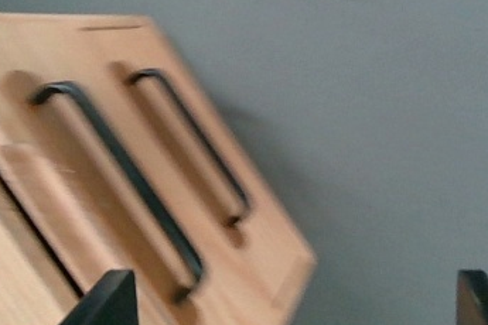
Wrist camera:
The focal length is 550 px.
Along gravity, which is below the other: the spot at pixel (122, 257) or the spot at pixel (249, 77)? spot at pixel (249, 77)
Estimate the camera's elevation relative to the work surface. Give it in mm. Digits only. 587
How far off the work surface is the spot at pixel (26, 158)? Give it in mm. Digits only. 310
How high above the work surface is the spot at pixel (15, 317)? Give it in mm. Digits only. 336
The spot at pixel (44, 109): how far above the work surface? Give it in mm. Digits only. 270
